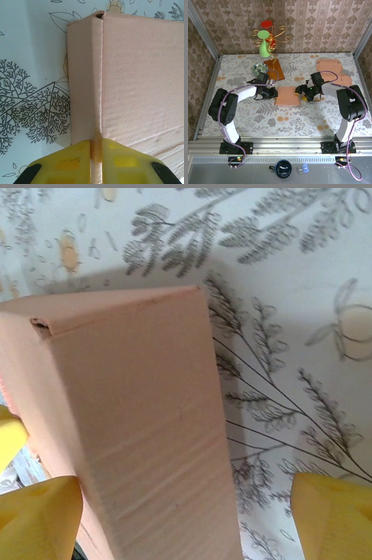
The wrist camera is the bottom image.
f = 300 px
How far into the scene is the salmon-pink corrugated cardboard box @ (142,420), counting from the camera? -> 3.2 in.
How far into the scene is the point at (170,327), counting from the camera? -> 3.1 in.
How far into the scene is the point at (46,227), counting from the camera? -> 6.1 in.
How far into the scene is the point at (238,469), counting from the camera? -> 4.7 in.
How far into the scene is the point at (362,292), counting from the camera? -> 2.6 in.
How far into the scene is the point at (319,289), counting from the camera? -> 2.9 in.
